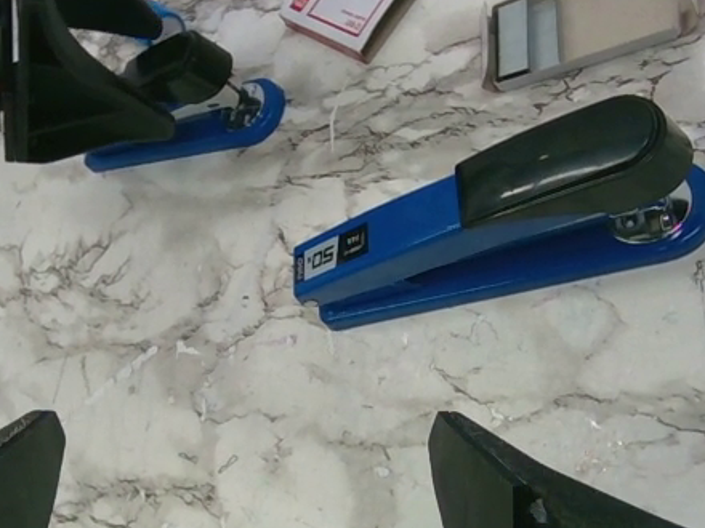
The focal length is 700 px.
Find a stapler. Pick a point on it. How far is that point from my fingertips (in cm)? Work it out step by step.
Where the fingertips would meet: pixel (248, 427), depth ≈ 14.9 cm
Stapler: pixel (582, 202), depth ≈ 21.0 cm
Ahead = object depth - fingertip depth = 21.0 - 14.9 = 6.1 cm
Right of the fingertips ≈ 9.9 cm
Down from the fingertips ≈ -6.0 cm
Straight-line distance = sqrt(ahead^2 + right^2 + down^2) = sqrt(6.1^2 + 9.9^2 + (-6.0)^2) = 13.1 cm
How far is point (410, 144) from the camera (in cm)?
31.2
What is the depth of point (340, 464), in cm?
28.9
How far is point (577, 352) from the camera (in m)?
0.245
